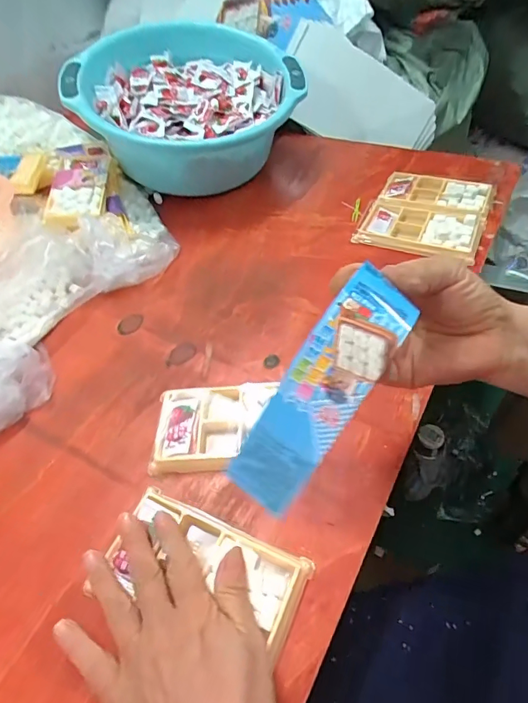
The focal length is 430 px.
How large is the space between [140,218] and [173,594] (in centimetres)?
45.6

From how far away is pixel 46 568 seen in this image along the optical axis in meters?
0.308

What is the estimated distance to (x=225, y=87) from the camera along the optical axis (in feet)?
2.014

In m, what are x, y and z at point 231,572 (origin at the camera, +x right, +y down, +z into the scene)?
(-0.020, 0.138, 0.268)

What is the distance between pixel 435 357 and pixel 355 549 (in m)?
0.146

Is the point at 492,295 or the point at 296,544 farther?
the point at 296,544

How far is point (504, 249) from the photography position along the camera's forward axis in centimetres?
101.0

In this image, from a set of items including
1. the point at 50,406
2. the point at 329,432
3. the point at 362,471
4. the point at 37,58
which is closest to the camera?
the point at 329,432

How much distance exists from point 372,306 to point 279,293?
0.267m

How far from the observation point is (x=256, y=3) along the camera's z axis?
0.662 meters

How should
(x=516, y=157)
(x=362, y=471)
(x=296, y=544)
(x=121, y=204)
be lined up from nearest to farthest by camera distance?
(x=296, y=544), (x=362, y=471), (x=121, y=204), (x=516, y=157)

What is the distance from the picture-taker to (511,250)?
100.2 cm

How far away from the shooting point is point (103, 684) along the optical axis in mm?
243

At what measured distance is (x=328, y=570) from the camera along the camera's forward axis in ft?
0.958

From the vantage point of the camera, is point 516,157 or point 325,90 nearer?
point 325,90

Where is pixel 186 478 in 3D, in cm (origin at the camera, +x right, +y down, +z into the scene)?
(-6.2, 10.1, 34.3)

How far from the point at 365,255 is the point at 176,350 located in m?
0.248

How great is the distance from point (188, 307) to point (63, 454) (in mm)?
193

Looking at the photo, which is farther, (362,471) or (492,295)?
(362,471)

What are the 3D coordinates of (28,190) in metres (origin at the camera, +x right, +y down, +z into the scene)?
(-0.296, -0.203, 0.540)

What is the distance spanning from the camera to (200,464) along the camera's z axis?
1.121 ft

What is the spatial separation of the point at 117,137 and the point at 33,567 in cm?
46.7

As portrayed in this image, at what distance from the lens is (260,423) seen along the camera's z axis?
0.217m
